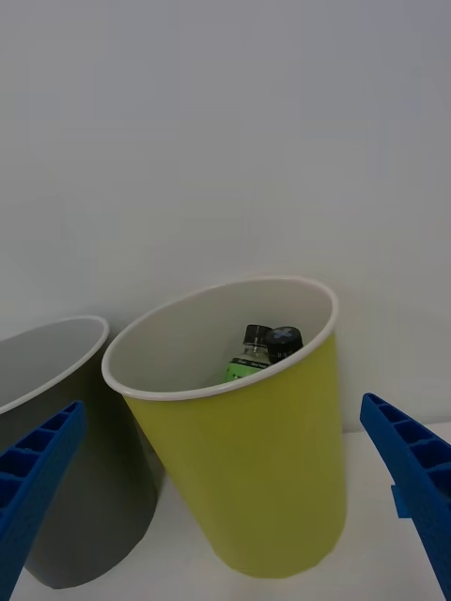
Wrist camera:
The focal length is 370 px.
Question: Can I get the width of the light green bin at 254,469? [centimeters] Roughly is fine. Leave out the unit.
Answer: 16

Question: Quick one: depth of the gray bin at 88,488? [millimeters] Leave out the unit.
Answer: 351

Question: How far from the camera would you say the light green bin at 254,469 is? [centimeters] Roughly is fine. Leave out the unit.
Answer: 27

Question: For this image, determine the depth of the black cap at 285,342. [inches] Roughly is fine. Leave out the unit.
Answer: 12

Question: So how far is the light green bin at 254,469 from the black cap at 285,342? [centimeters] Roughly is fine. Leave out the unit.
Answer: 10

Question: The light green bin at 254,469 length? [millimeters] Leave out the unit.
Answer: 280

